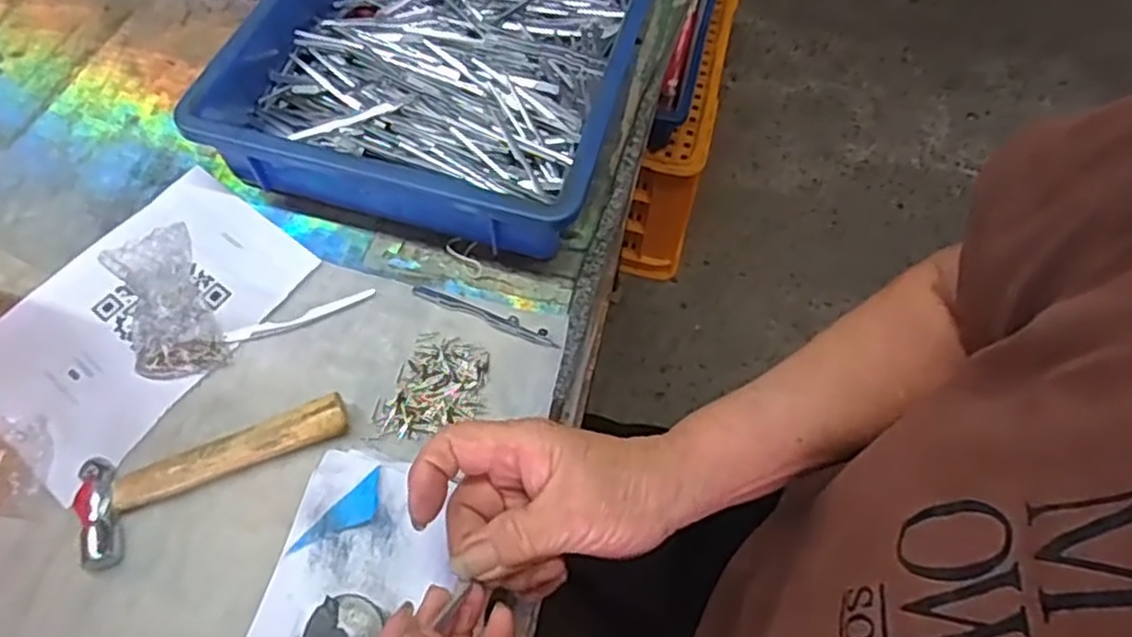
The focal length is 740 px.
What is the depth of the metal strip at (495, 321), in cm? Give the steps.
Edge pixels: (413, 290), (555, 342)
True size ~ 10.4 cm
Apparent size = sqrt((555 - 413)**2 + (342 - 290)**2) = 151 px
Distance = focal length * true size / apparent size = 740 * 10.4 / 151 = 51.0 cm
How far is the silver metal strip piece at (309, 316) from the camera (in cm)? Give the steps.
Edge pixels: (226, 341), (375, 294)
True size ~ 10.8 cm
Apparent size = sqrt((375 - 226)**2 + (341 - 294)**2) = 156 px
Distance = focal length * true size / apparent size = 740 * 10.8 / 156 = 51.2 cm
